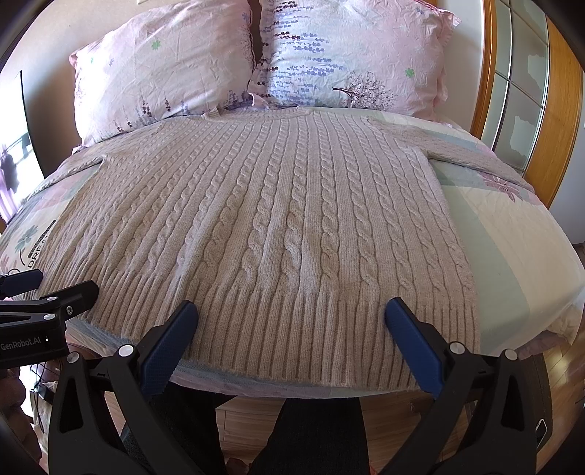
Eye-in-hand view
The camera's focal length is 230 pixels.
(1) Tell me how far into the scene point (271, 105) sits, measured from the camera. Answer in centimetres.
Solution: Somewhere near 43.1 centimetres.
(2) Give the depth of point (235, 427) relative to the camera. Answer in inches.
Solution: Somewhere near 22.3 inches.
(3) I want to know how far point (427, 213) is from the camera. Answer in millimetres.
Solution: 159 millimetres, roughly.
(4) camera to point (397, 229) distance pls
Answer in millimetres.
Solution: 147 millimetres.
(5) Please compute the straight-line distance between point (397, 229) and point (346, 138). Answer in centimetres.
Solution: 18.0 centimetres or so.
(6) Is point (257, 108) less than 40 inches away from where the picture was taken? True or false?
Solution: True
